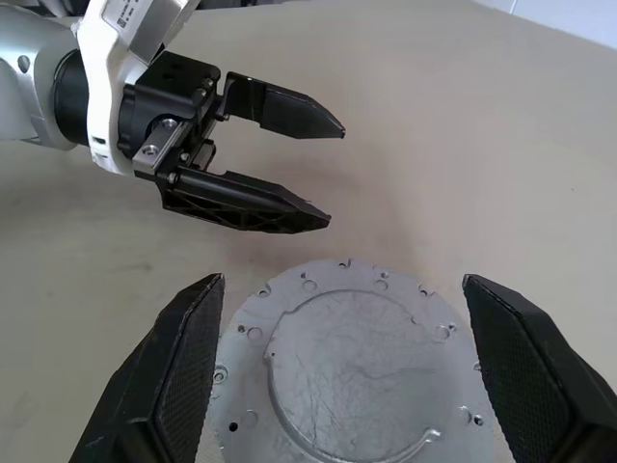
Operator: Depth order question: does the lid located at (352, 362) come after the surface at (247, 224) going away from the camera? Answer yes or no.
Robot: no
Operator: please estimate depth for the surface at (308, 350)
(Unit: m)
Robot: Approximately 0.117 meters.
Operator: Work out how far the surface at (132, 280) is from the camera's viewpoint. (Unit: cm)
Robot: Somewhere near 19.7 centimeters.
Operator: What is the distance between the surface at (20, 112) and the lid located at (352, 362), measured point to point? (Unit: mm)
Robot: Roughly 176 millimeters in a straight line.
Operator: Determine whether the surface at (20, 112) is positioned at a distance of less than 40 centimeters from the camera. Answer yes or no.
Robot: yes
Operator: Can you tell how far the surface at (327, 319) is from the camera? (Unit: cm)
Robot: The camera is 12.4 centimeters from the surface at (327, 319).
